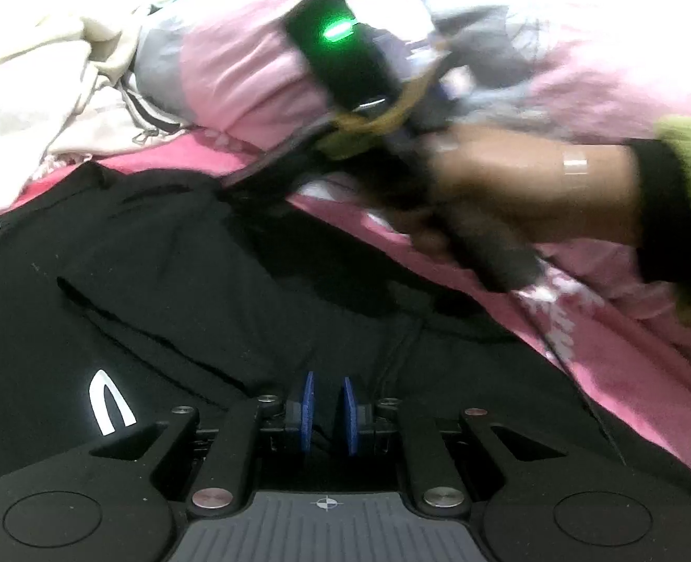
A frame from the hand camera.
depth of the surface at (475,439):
7.8 cm
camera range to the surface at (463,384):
18.1 cm
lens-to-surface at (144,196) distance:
23.7 cm
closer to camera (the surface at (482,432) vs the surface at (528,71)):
the surface at (482,432)
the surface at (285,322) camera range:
18.2 cm
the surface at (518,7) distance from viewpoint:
18.6 cm
